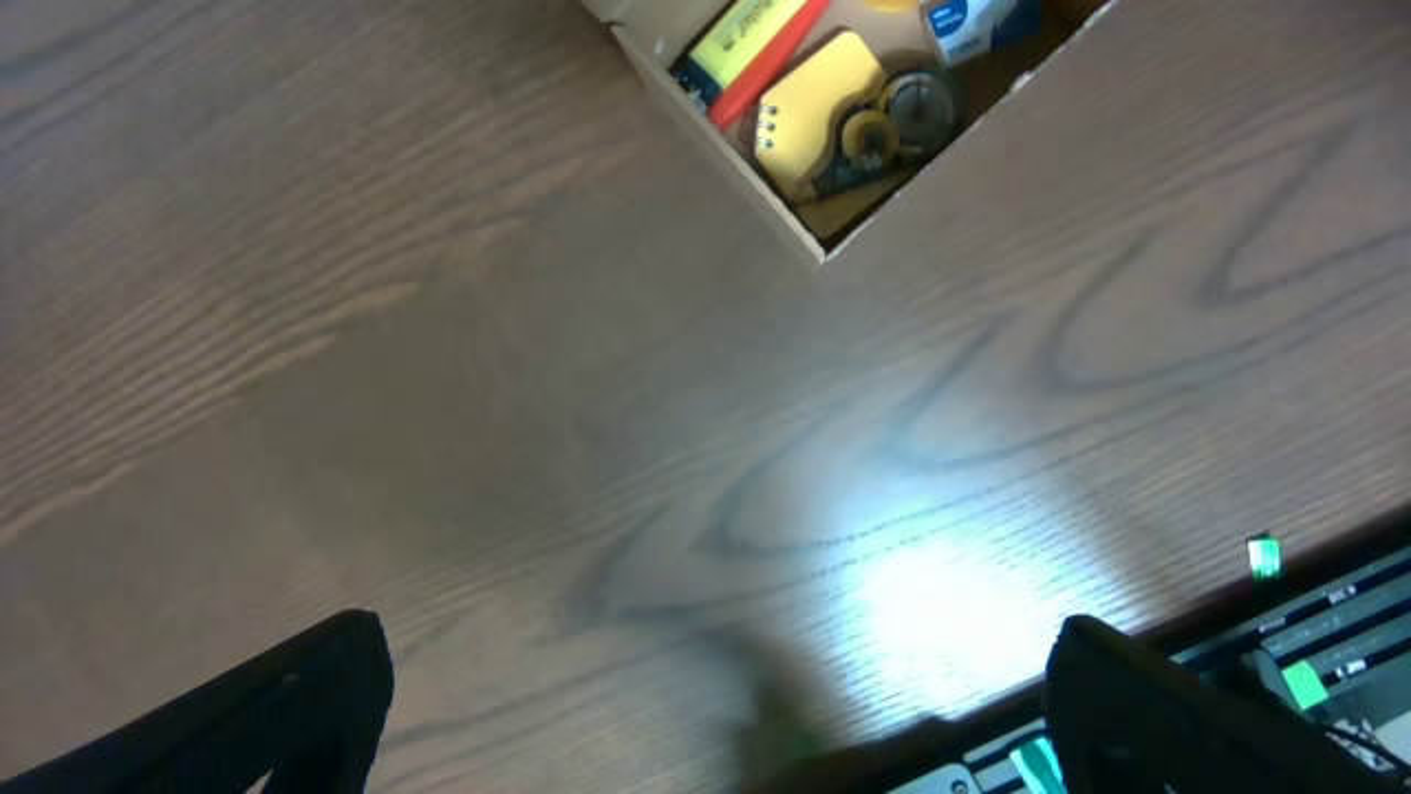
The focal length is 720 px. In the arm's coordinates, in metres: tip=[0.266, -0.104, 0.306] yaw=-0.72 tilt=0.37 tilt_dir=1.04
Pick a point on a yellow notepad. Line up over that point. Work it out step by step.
Yellow notepad: at (834, 80)
Going straight down, the gripper lands at: (749, 407)
Offset right in the picture: about 0.043 m
Offset up in the picture: about 0.174 m
Picture right, in the arm's axes = (cos(yaw), sin(yaw)) = (cos(-0.72), sin(-0.72)) = (0.752, -0.659)
Picture up, in the arm's axes = (-sin(yaw), cos(yaw)) = (0.659, 0.752)
Move = offset right * picture right + offset up * picture up = 0.043 * (0.752, -0.659) + 0.174 * (0.659, 0.752) = (0.147, 0.103) m
Target = tip + move = (0.266, -0.104) + (0.147, 0.103) = (0.413, -0.001) m
Length of the move = sqrt(0.147^2 + 0.103^2) = 0.179 m
Lined up before the move (within 0.02 m)? 0.179 >= 0.02, so no
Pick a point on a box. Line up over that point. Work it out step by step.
Box: at (986, 73)
Going straight down, the gripper lands at: (749, 407)
Offset right in the picture: about 0.122 m
Offset up in the picture: about 0.178 m
Picture right, in the arm's axes = (cos(yaw), sin(yaw)) = (cos(-0.72), sin(-0.72)) = (0.752, -0.659)
Picture up, in the arm's axes = (-sin(yaw), cos(yaw)) = (0.659, 0.752)
Move = offset right * picture right + offset up * picture up = 0.122 * (0.752, -0.659) + 0.178 * (0.659, 0.752) = (0.209, 0.053) m
Target = tip + move = (0.266, -0.104) + (0.209, 0.053) = (0.475, -0.051) m
Length of the move = sqrt(0.209^2 + 0.053^2) = 0.216 m
Lined up before the move (within 0.02 m)? 0.216 >= 0.02, so no
